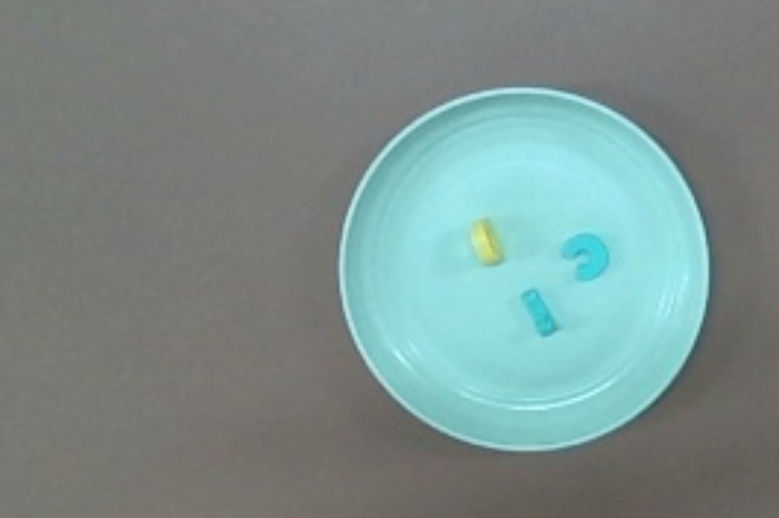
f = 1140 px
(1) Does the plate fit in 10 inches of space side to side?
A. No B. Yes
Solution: B
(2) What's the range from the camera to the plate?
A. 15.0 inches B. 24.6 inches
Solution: B
